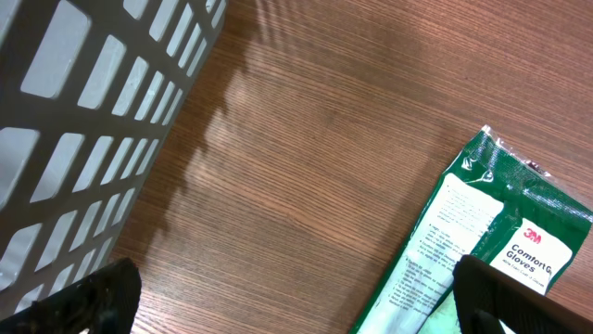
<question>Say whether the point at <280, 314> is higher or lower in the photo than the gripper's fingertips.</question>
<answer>In the photo, the point at <280, 314> appears lower than the gripper's fingertips.</answer>
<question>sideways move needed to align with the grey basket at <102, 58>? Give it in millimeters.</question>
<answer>Probably 66 millimeters to the left.</answer>
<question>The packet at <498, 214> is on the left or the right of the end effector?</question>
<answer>right</answer>
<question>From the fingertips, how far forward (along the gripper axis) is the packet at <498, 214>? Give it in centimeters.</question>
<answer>13.1 centimeters forward.</answer>
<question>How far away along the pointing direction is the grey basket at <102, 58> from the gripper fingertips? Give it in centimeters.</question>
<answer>About 3.7 centimeters.</answer>
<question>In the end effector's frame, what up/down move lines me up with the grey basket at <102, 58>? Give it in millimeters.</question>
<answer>It's 61 millimeters up.</answer>
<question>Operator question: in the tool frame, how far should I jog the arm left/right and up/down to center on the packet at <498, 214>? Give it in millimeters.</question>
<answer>Move 165 millimeters to the right and 69 millimeters down.</answer>
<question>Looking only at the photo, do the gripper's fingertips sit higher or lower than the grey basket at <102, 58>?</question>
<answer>In the photo, the gripper's fingertips appear lower than the grey basket at <102, 58>.</answer>
